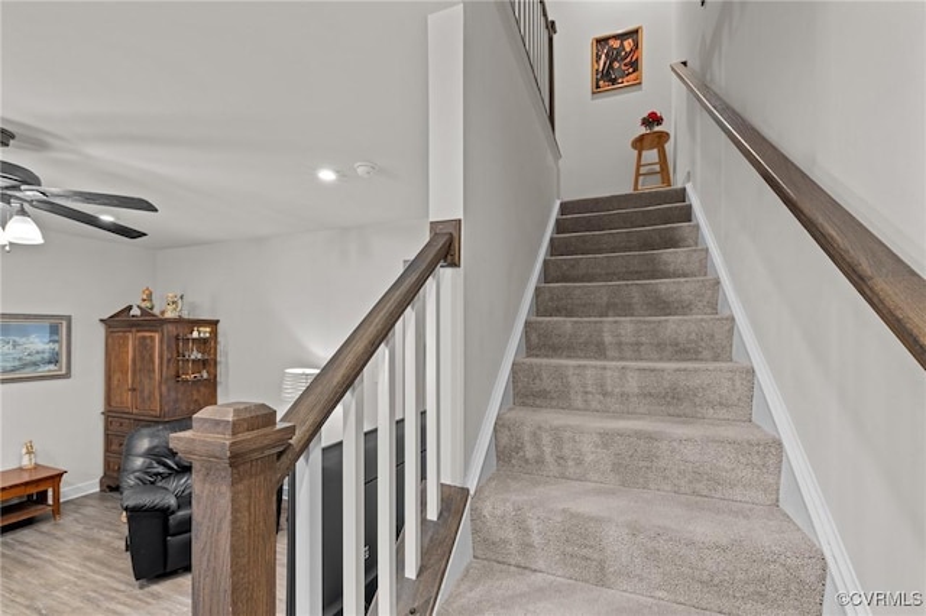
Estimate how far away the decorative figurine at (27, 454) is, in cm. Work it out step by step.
Edge pixels: (28, 440), (28, 468)
Physical span ≈ 27.9 cm
Apparent span = 468 − 440 = 28 px
Focal length ≈ 470 px
Distance = focal length × physical span / apparent span = 470 × 27.9 / 28 = 468.3 cm
